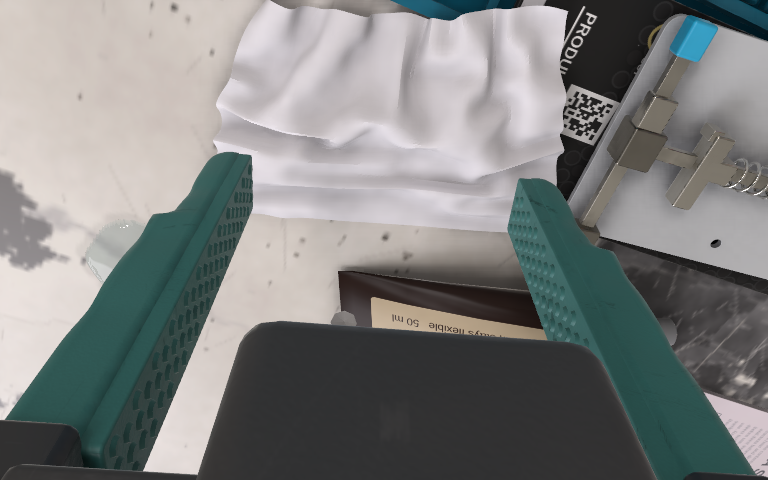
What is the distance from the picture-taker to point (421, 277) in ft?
0.816

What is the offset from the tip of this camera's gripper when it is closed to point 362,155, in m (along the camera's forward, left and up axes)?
(0.042, 0.008, 0.017)

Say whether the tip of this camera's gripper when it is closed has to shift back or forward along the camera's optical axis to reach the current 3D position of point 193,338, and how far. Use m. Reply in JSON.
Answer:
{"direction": "back", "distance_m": 0.055}

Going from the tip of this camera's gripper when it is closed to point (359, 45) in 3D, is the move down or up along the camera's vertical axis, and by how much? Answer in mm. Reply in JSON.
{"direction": "up", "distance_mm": 51}

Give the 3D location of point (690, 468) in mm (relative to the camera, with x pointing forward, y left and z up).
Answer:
(81, -42, -31)

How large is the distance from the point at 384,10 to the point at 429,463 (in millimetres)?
180

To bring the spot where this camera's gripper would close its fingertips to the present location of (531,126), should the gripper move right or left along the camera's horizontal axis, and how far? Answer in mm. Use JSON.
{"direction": "right", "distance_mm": 50}

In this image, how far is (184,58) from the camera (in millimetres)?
202

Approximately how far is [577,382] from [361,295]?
20.2 cm

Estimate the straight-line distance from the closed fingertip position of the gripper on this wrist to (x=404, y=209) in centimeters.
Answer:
6.3

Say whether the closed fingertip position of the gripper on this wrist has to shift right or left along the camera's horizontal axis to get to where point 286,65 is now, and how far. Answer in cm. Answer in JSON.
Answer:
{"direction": "left", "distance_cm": 3.3}

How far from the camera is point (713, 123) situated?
0.201 meters

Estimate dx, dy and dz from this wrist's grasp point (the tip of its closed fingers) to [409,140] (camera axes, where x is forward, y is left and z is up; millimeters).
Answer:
(29, -8, 20)

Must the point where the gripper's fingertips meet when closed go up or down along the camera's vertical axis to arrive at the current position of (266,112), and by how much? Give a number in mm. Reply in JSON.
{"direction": "up", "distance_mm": 30}

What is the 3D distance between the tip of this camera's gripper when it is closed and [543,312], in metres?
0.058

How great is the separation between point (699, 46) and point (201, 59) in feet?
0.517

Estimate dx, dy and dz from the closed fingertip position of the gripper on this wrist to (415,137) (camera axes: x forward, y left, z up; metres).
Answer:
(0.029, -0.010, 0.021)

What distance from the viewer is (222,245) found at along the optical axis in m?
0.132

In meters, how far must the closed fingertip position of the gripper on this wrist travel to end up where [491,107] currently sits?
0.057

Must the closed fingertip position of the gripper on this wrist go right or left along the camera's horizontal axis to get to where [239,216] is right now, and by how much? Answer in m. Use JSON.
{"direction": "left", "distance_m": 0.037}
